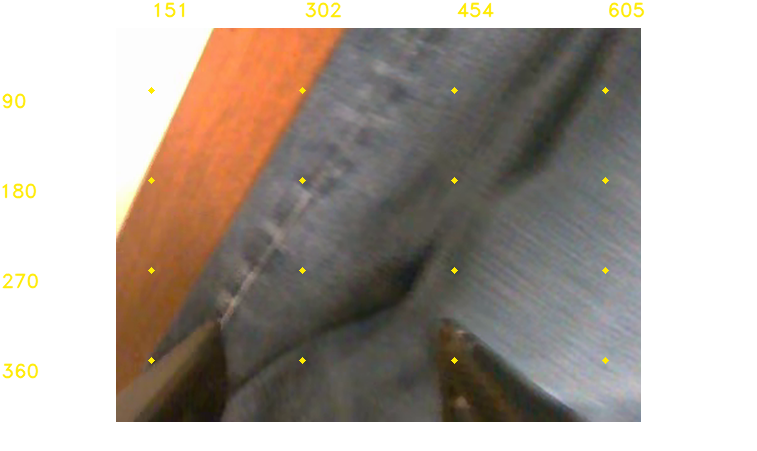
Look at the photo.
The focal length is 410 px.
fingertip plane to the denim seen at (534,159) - 8.3 centimetres.
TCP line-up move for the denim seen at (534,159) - 8.2 centimetres to the right; 1.4 centimetres up.
